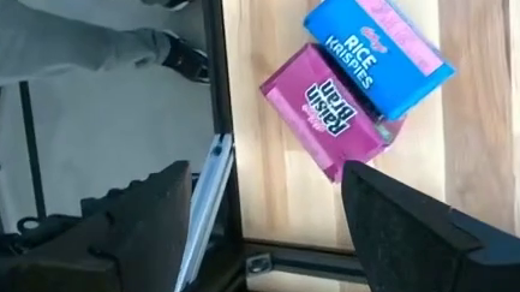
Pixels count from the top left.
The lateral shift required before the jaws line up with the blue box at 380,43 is 6.5 centimetres right.
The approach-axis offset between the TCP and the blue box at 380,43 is 9.8 centimetres.
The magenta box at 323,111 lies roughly 11.4 centimetres from the fingertips.
